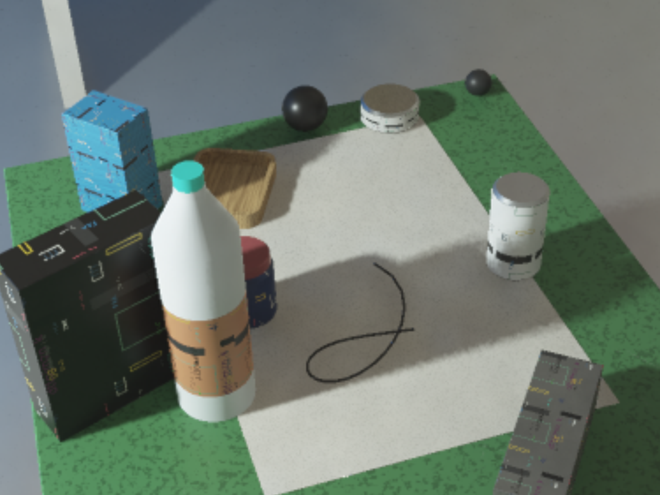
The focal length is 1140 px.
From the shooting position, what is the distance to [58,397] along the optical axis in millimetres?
1186

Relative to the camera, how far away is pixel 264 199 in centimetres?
150.9

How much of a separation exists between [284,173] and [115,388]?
0.46m

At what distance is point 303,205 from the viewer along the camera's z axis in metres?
1.52

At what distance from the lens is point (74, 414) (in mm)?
1216

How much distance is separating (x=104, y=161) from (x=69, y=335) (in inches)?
13.79

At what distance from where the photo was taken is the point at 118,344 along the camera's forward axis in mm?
1203

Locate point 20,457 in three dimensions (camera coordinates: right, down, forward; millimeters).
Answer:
(-567, 384, 2059)

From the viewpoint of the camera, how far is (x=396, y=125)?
5.346 ft

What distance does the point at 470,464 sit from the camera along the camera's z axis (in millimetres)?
1193

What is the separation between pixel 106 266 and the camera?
3.720 ft

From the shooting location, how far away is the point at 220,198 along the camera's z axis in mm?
1535

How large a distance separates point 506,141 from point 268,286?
0.48 meters

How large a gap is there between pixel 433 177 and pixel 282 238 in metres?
0.24

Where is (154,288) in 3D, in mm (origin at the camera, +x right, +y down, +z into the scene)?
(-186, 43, 1194)

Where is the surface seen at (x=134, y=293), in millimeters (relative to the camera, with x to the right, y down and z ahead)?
(-204, 48, 1179)
